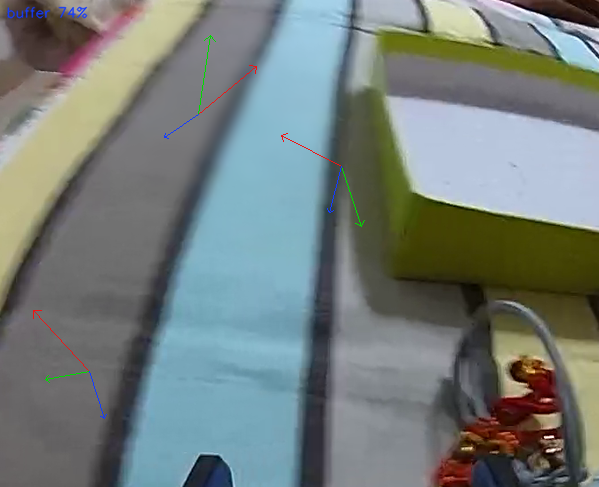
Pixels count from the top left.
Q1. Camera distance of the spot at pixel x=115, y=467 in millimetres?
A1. Approx. 125 millimeters.

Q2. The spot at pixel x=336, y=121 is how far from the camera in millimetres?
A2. Approx. 255 millimeters.

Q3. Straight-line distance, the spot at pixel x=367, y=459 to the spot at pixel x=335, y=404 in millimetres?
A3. Approx. 18 millimeters.

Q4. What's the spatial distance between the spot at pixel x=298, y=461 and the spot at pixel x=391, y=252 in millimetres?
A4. Approx. 80 millimeters.

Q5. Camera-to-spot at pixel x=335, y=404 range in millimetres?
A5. Approx. 145 millimeters.

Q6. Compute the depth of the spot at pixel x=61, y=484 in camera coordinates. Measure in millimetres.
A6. Approx. 120 millimeters.

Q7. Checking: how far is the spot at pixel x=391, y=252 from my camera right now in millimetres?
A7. Approx. 184 millimeters.

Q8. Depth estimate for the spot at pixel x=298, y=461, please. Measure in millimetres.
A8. Approx. 131 millimeters.

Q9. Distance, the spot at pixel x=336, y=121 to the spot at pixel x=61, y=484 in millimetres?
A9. Approx. 195 millimeters.

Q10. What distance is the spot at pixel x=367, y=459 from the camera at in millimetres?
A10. Approx. 134 millimeters.

